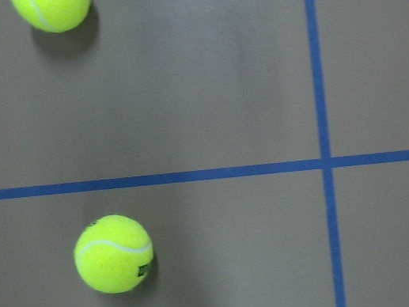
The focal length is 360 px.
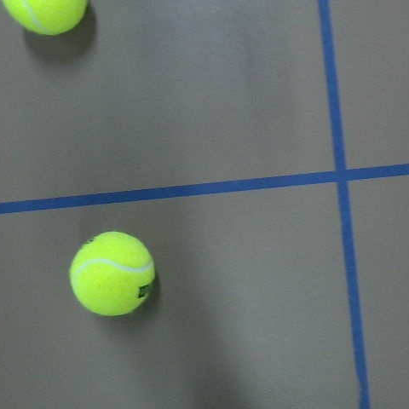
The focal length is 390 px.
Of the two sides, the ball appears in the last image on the left.
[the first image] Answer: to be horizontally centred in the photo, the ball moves right.
